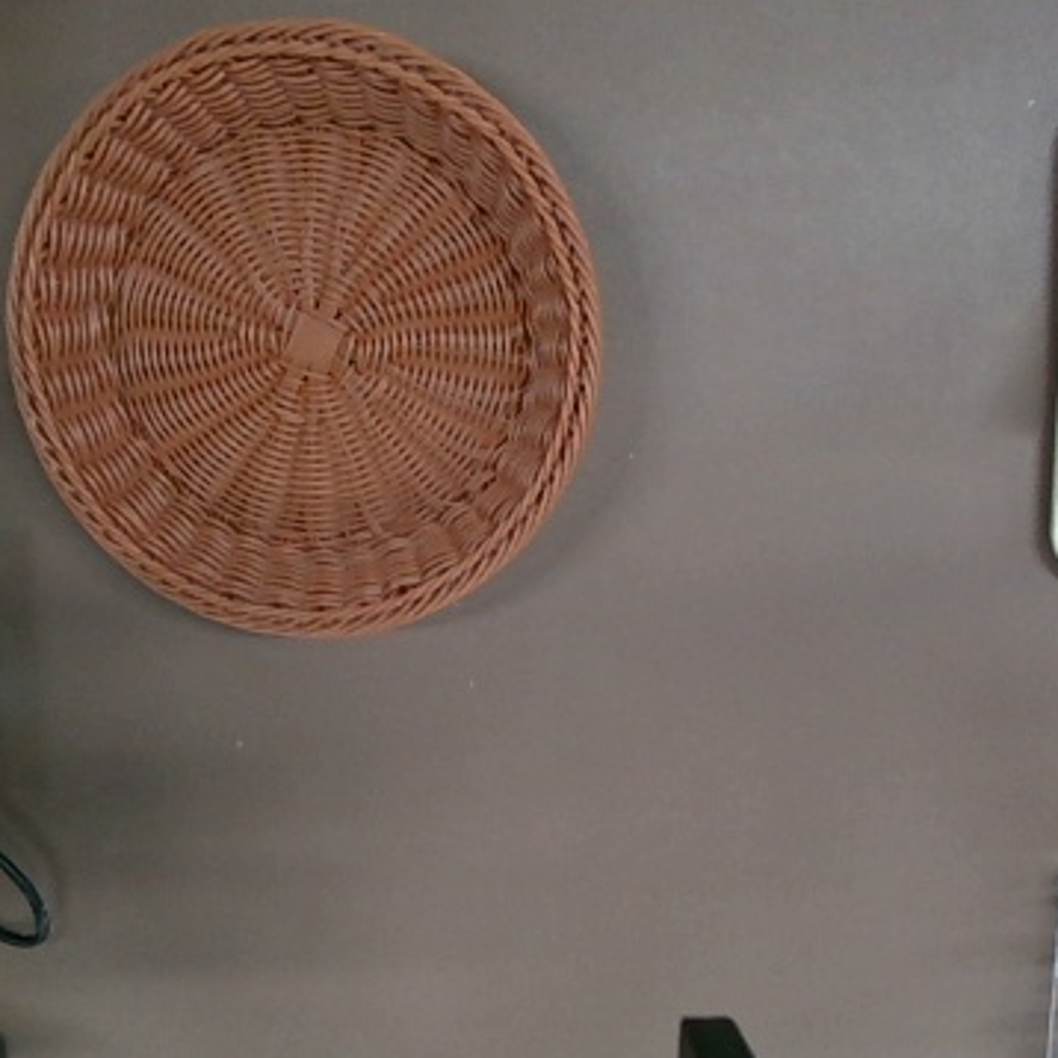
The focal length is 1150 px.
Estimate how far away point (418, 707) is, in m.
0.670
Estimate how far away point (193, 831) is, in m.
0.690
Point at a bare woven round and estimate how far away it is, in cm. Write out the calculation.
Position in the image: (308, 299)
Opposite edges: (302, 22), (302, 633)
Span in pixels = 633 - 22 = 611 px
Physical span ≈ 29.1 cm
Depth = focal length · physical span / span in pixels = 1150 · 29.1 / 611 = 54.8 cm
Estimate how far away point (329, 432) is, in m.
0.617
